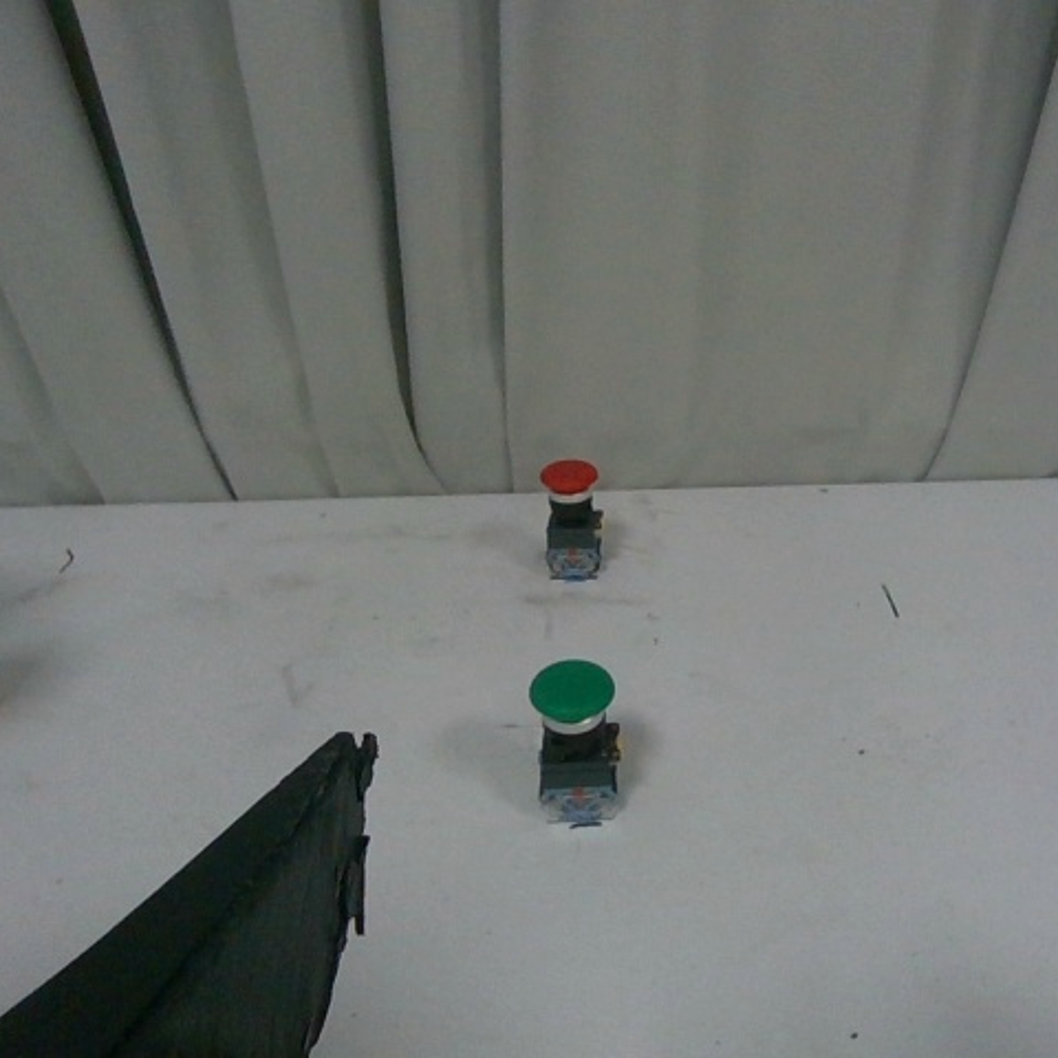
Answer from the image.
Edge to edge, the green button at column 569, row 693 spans 0.037 meters.
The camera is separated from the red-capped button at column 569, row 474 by 0.573 meters.
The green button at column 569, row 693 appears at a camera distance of 0.386 meters.
